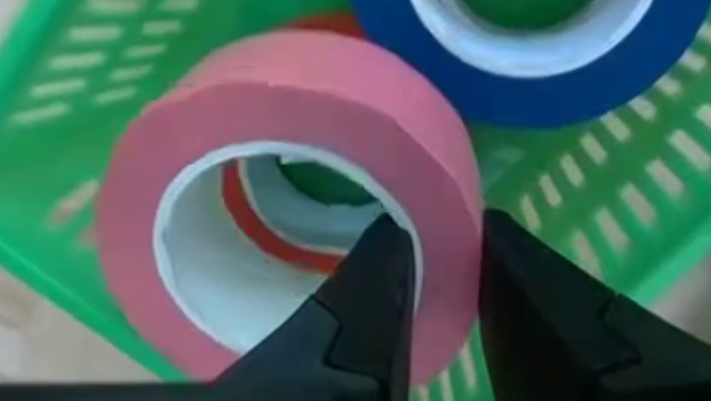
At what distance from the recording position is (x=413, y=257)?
92 mm

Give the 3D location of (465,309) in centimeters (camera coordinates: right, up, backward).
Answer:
(1.7, -1.6, -9.9)

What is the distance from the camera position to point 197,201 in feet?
0.373

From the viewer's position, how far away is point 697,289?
6.92 inches

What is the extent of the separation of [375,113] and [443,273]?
26 millimetres

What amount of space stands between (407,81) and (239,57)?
0.084 feet

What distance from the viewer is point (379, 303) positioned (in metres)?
0.075

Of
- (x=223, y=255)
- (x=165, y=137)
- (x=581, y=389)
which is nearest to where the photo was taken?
(x=581, y=389)

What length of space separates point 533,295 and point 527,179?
92mm

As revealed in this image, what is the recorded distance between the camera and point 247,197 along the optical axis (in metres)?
0.126

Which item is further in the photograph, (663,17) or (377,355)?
(663,17)

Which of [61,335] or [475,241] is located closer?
[475,241]

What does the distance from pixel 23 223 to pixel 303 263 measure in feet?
0.178

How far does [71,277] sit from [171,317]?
3.2 centimetres

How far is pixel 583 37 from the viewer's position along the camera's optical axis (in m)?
0.108

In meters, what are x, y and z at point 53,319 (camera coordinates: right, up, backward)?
(-0.089, -0.035, -0.203)

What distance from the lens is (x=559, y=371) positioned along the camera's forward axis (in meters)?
0.068

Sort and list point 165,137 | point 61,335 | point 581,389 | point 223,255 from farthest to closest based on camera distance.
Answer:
1. point 61,335
2. point 223,255
3. point 165,137
4. point 581,389

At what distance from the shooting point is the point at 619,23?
4.02 inches

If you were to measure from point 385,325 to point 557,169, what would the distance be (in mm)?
102

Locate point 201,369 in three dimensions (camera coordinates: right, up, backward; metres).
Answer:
(-0.026, -0.028, -0.114)

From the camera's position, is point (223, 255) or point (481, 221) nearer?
point (481, 221)

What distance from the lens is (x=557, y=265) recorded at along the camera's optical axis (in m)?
0.083
